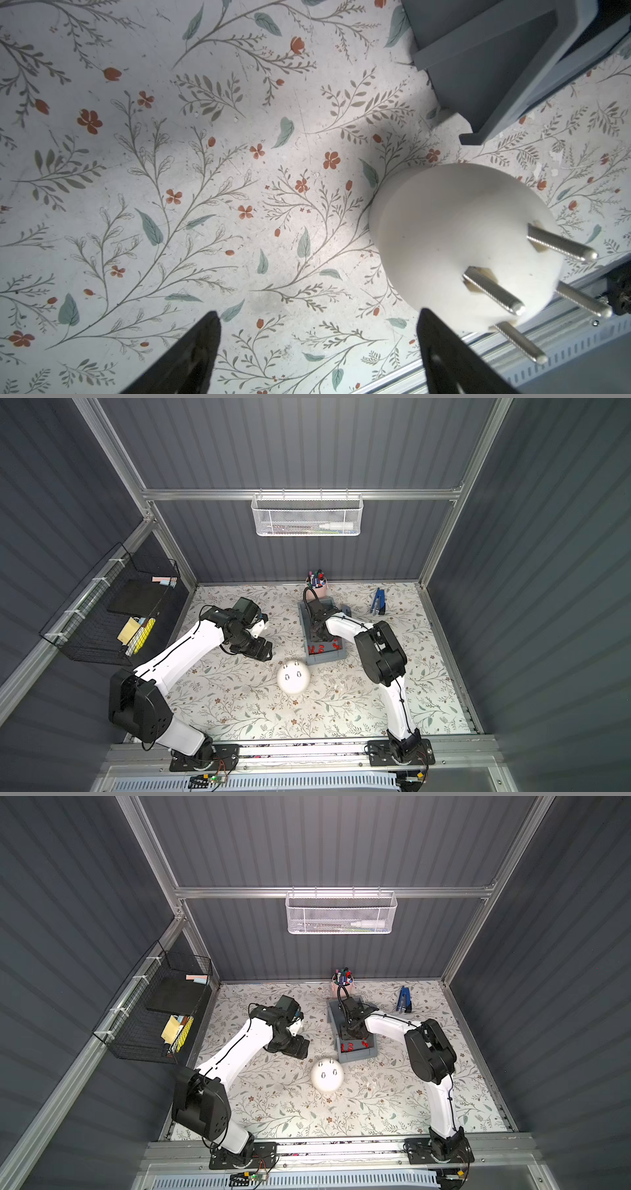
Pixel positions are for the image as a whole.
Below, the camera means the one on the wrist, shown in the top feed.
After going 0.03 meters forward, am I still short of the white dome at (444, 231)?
yes
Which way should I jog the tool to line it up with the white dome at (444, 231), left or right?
right
